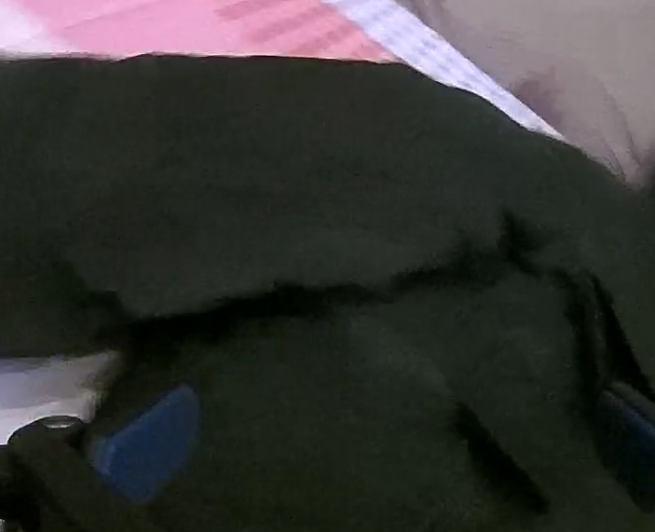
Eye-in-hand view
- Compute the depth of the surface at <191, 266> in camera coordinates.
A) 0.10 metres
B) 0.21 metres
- B
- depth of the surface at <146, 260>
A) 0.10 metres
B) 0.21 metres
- B
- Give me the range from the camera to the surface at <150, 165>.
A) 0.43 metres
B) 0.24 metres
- B
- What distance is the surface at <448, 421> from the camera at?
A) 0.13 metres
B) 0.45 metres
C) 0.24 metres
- C
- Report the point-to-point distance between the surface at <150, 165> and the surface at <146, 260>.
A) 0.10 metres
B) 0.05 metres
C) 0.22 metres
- B
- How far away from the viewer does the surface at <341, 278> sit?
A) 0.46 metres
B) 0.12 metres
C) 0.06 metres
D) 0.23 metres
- D
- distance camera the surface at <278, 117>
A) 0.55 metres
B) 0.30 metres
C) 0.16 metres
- B
